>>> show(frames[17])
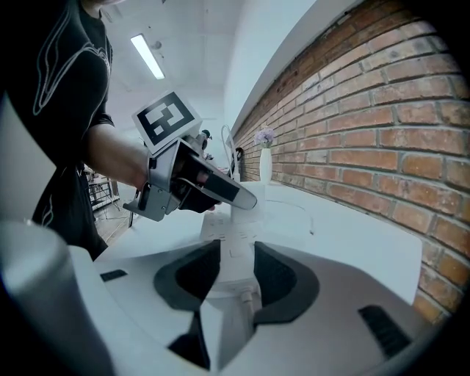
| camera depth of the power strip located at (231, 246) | 5 in |
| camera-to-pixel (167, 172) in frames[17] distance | 4 in |
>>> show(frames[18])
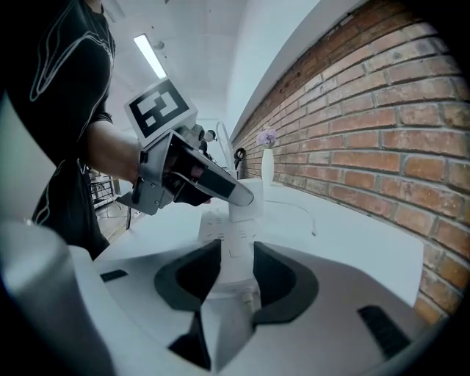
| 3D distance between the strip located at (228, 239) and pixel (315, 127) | 21 in |
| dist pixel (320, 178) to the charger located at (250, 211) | 16 in |
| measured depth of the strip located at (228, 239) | 5 in |
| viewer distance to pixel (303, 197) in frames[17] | 15 in |
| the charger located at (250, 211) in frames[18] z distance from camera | 7 in |
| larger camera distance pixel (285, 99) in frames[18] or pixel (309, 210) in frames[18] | Pixel (285, 99) in frames[18] |
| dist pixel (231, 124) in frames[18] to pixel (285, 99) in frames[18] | 58 in |
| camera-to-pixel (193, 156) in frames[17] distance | 5 in |
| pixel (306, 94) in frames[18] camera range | 15 in |
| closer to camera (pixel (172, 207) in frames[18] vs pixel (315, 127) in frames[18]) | Pixel (172, 207) in frames[18] |
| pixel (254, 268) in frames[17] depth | 4 in |
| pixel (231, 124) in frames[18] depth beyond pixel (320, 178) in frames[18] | 57 in |
